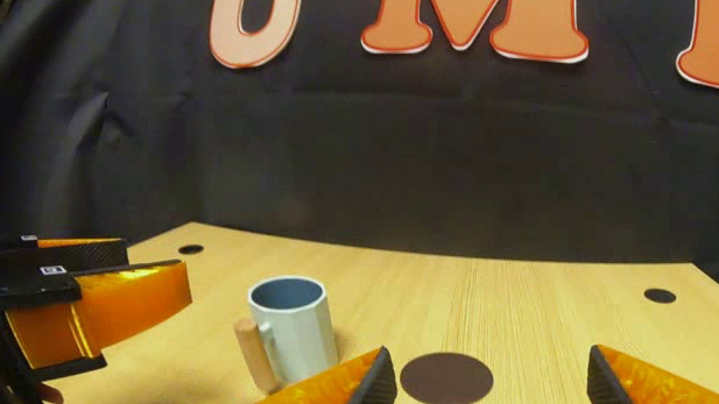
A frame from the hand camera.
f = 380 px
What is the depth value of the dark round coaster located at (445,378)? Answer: 0.310 m.
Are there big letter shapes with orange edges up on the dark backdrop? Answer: Yes, along the top
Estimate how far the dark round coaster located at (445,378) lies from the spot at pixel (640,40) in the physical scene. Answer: 0.588 m.
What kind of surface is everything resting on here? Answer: A light wood-grain tabletop
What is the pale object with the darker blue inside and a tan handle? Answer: It is a mug.
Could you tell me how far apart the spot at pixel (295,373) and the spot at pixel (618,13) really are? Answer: 0.675 m.
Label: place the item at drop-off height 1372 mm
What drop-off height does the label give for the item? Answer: The label gives a drop-off height of 1372 mm.
